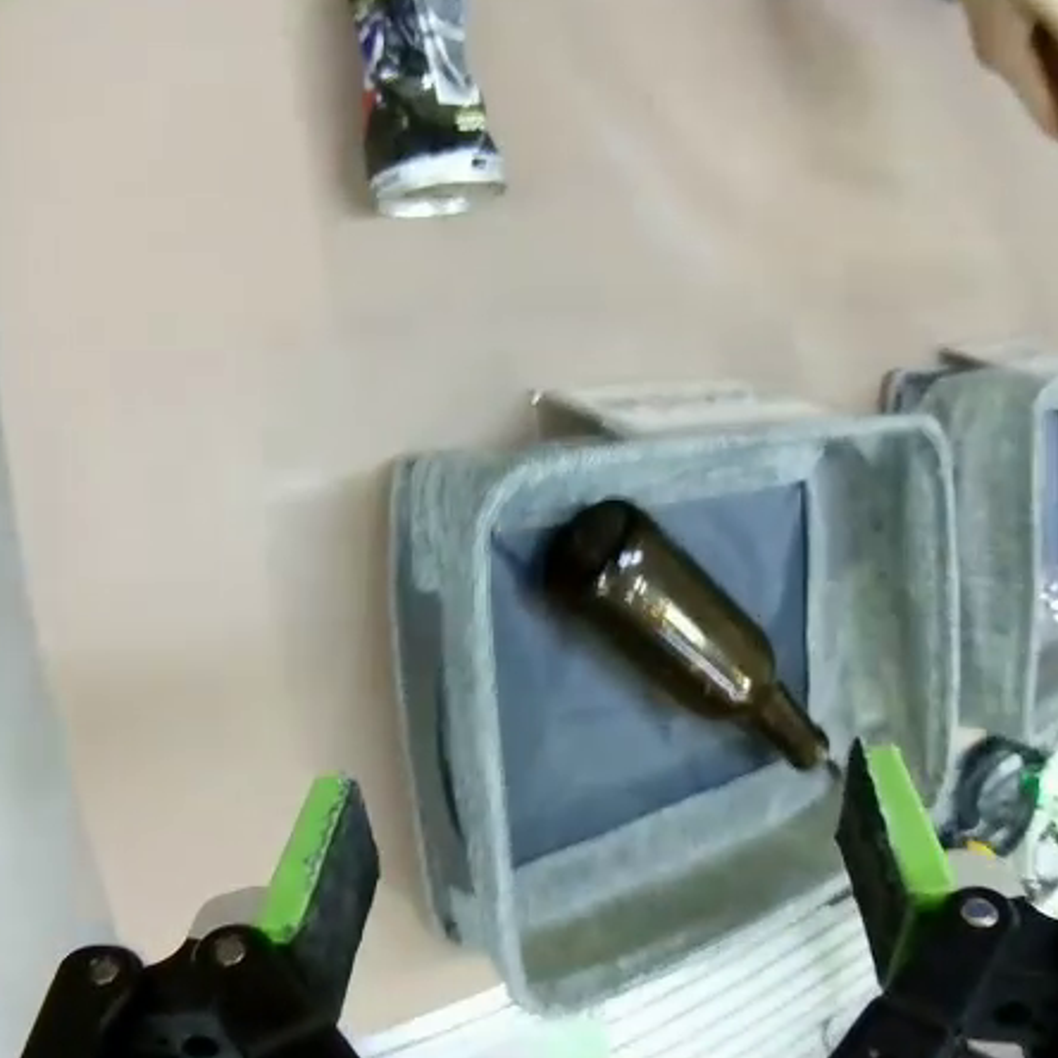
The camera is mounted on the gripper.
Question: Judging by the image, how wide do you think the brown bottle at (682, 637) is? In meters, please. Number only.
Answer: 0.049

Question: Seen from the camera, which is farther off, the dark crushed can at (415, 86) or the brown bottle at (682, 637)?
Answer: brown bottle

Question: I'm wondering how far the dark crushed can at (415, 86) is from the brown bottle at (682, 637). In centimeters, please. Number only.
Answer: 25.5

